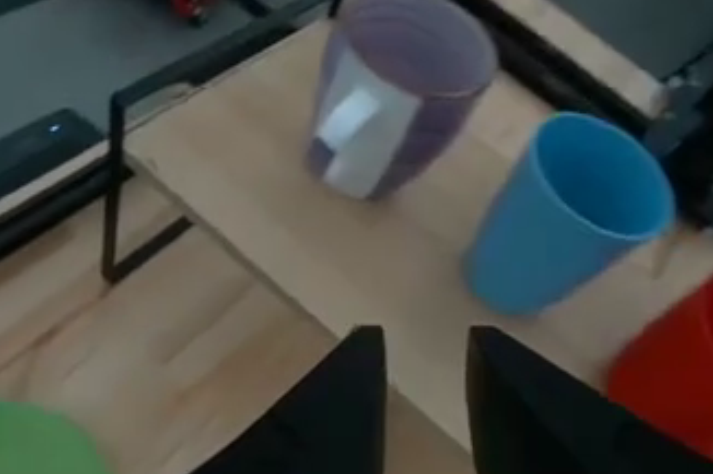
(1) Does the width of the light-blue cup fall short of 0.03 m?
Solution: Nope
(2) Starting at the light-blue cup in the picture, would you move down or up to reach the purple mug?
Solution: up
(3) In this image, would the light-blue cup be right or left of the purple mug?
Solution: right
